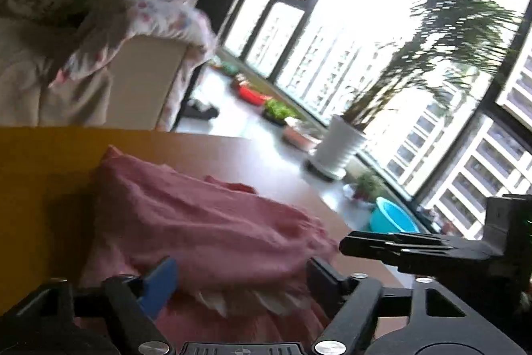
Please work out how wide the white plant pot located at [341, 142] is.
around 24.6 cm
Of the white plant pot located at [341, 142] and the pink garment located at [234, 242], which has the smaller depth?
the pink garment
